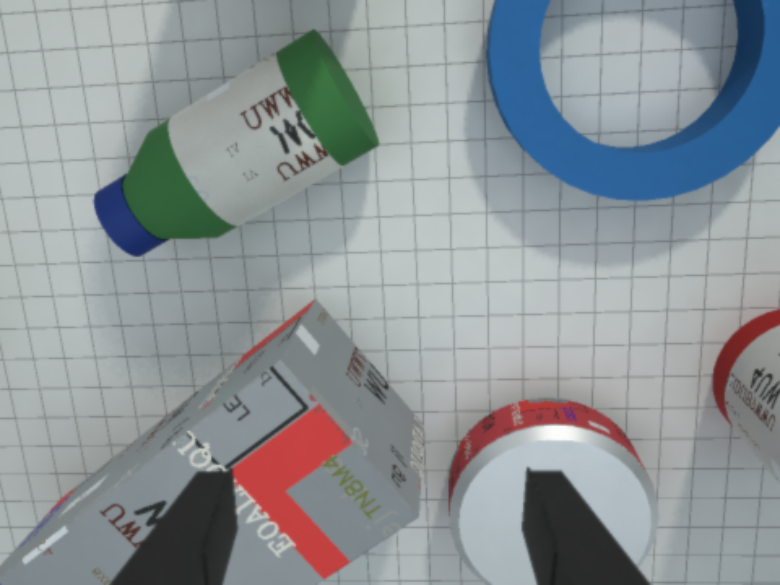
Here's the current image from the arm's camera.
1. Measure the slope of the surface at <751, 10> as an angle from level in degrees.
90
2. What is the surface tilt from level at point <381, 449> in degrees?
90
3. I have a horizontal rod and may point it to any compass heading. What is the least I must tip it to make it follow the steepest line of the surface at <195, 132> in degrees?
33
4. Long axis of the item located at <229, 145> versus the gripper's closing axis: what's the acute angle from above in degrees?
29
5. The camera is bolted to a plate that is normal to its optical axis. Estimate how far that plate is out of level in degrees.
17
